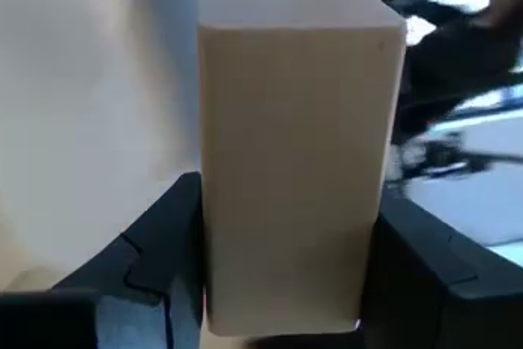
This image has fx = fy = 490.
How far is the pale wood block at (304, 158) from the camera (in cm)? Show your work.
Real span ≈ 2.9 cm
Edge pixels: (202, 160), (383, 158)
Span in the image = √((383 − 202)² + (160 − 158)²) = 181 px
Depth = focal length × real span / span in the image = 490 × 2.9 / 181 = 7.9 cm
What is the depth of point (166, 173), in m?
0.234
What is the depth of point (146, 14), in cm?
24.6
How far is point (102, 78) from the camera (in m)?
0.204
